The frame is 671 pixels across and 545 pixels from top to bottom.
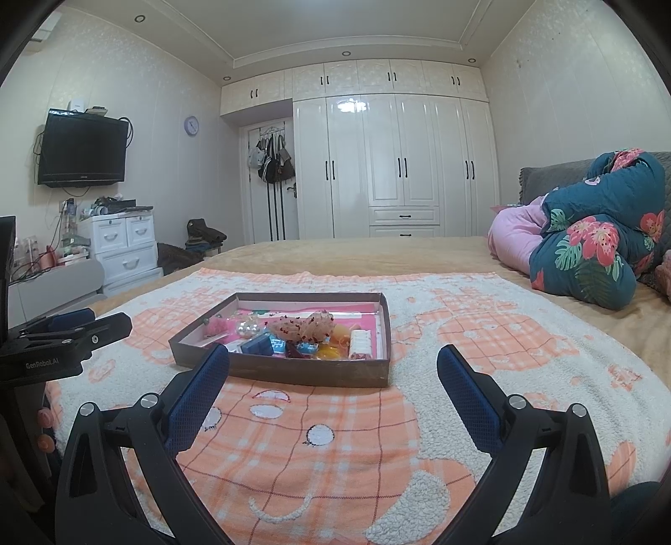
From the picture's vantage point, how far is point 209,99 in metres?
2.361

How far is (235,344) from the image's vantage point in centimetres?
35.0

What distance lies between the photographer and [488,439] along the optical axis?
5.7 cm

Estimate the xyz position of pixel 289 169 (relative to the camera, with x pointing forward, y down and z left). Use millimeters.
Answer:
(3161, -1390, 567)

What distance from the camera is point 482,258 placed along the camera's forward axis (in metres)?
0.973

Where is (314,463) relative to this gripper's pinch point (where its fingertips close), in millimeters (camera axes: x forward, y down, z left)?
(34, 112, 16)

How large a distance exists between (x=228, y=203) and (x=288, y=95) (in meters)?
1.600

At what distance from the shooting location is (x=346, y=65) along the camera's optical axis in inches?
91.68

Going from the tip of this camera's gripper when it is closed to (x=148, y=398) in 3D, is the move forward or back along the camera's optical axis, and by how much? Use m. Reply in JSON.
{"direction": "back", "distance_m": 0.070}

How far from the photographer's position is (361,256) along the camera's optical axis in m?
1.096

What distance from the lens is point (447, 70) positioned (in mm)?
2158

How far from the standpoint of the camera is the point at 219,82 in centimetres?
243.4

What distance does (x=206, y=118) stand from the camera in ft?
7.849

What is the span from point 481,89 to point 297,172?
255.6 centimetres

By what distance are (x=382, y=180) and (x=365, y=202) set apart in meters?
0.314

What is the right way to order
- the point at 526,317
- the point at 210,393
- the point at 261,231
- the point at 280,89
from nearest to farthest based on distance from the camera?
the point at 210,393, the point at 526,317, the point at 280,89, the point at 261,231

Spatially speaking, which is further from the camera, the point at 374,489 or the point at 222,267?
the point at 222,267

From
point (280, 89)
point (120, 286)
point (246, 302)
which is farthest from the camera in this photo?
point (280, 89)

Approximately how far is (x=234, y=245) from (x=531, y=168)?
3541 mm

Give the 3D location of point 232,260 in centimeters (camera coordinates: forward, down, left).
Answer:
(112.6, -7.2, 46.6)

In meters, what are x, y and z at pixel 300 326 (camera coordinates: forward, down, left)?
(0.307, 0.062, 0.039)

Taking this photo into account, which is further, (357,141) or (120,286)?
(357,141)

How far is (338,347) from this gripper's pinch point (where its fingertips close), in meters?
0.208

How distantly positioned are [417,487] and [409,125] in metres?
3.063

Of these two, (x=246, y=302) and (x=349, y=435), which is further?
(x=246, y=302)

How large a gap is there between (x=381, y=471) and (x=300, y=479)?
62 millimetres

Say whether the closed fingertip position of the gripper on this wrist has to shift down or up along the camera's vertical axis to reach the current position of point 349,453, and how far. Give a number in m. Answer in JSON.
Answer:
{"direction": "down", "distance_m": 0.108}
